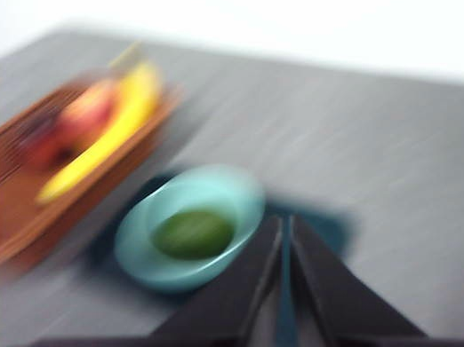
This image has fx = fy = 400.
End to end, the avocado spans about 8.2 centimeters.
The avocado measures 4.7 centimeters across.
